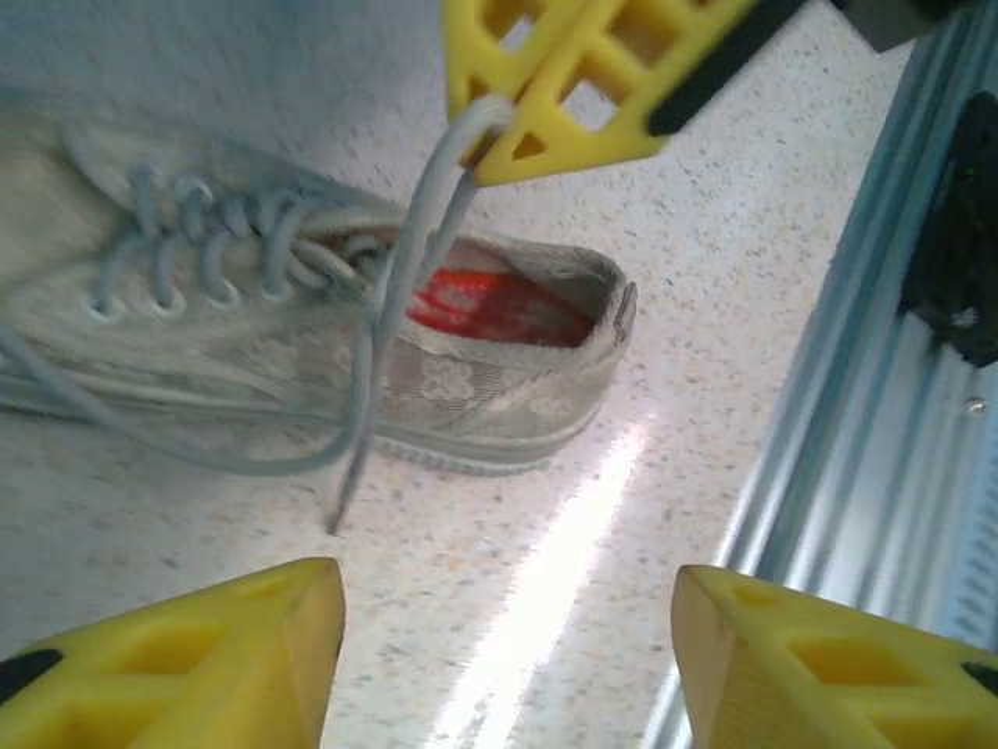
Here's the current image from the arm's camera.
- Would moving the gripper rightward in the image take it from the sneaker at (192,276) toward the aluminium frame rail at (867,507)?
- yes
- Pulled directly away from the camera, would the sneaker at (192,276) lead the way ahead of the aluminium frame rail at (867,507)?
- no
- Nudge the sneaker at (192,276) a little rightward in the picture: are the aluminium frame rail at (867,507) and the sneaker at (192,276) then closer together or further apart?
- closer together
- In a depth image where larger numbers mean farther from the camera, which would have the larger value, the sneaker at (192,276) or the aluminium frame rail at (867,507)?
- the aluminium frame rail
